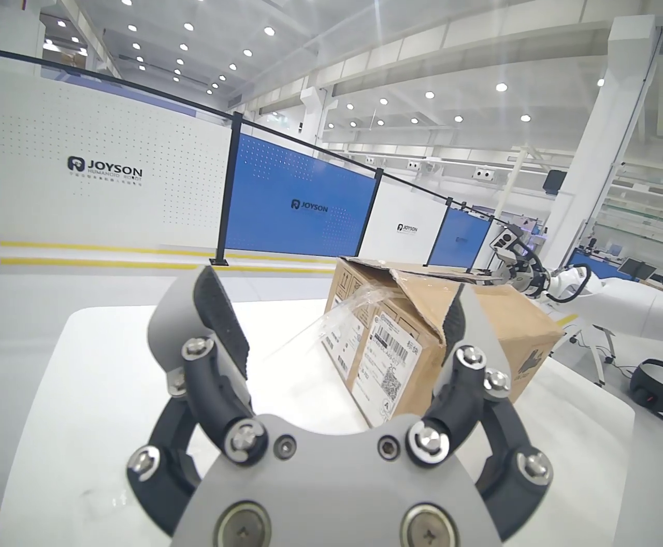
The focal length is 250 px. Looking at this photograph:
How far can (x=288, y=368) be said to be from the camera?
0.377m

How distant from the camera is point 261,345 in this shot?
0.406m

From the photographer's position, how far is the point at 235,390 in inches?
3.06

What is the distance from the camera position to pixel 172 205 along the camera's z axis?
1.800 metres

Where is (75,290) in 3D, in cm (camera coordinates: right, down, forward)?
(-146.3, 9.2, 130.3)

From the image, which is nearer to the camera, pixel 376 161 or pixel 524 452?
pixel 524 452

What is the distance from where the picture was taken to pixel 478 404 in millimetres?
69

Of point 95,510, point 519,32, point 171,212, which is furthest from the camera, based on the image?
point 519,32

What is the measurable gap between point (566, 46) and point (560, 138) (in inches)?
68.69

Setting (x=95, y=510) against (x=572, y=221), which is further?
(x=572, y=221)

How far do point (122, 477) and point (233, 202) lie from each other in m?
2.080

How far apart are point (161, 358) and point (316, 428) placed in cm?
27.0

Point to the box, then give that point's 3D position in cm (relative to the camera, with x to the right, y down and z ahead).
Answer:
(415, 331), at (8.0, 5.8, 24.8)

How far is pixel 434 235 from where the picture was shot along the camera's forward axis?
11.246 ft

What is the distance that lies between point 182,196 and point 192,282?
2.116 meters

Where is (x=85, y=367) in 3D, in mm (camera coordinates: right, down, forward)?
(-305, 114, 281)

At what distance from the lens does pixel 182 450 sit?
2.76 inches

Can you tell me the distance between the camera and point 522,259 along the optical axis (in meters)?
0.464
